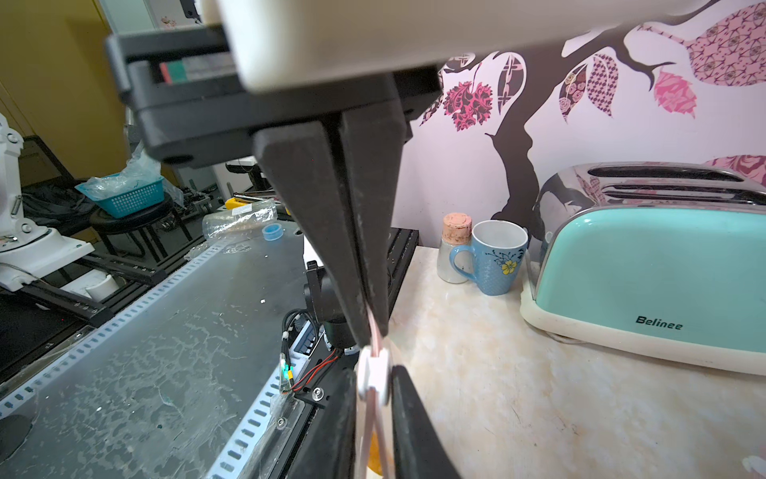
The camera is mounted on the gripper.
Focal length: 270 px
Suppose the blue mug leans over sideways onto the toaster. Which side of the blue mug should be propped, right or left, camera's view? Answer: right
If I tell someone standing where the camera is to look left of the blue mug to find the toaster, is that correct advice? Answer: no
